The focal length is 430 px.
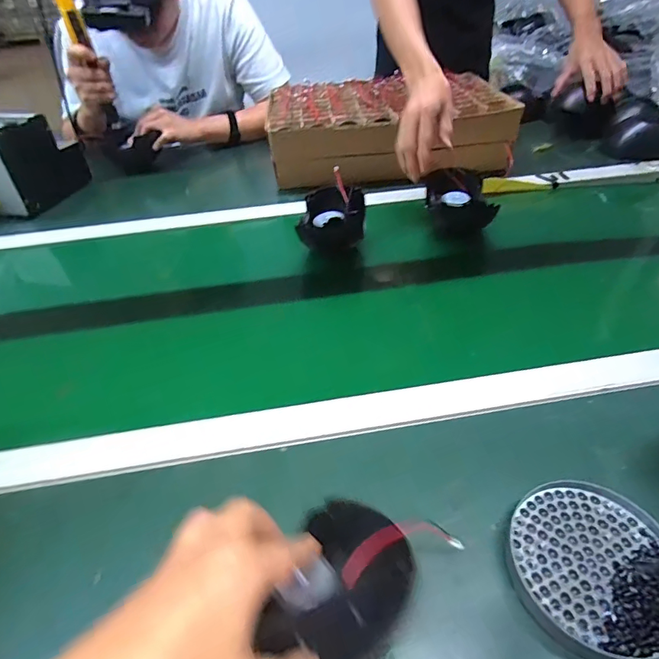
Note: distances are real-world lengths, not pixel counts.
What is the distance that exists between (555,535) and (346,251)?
0.43m

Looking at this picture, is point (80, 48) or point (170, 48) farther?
point (170, 48)

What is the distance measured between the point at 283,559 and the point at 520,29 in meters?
2.04

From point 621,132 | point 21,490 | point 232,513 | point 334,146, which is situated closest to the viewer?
point 232,513

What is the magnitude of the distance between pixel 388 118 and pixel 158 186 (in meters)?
0.53

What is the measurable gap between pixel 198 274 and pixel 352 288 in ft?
1.98

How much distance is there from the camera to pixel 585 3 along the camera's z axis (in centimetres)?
84.3

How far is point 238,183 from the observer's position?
3.382ft

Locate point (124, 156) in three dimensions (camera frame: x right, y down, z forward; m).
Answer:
(-0.424, -0.358, 0.886)

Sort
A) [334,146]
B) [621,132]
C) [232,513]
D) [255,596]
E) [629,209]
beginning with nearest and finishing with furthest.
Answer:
[255,596] → [232,513] → [334,146] → [621,132] → [629,209]

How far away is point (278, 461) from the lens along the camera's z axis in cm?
39.1

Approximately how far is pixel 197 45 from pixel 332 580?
3.487 ft

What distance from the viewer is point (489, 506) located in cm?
36.4

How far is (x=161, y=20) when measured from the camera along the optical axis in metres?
0.78

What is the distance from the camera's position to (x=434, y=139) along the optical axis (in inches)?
24.12

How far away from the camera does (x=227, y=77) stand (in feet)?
3.21

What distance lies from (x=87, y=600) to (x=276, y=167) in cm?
67.2

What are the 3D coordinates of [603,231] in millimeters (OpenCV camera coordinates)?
(619, -221, 966)

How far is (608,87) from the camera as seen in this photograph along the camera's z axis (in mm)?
835

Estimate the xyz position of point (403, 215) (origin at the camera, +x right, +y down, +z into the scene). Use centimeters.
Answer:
(11.8, -18.2, 68.5)

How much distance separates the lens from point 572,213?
3.217 ft

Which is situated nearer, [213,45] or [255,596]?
[255,596]

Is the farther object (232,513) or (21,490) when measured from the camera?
(21,490)
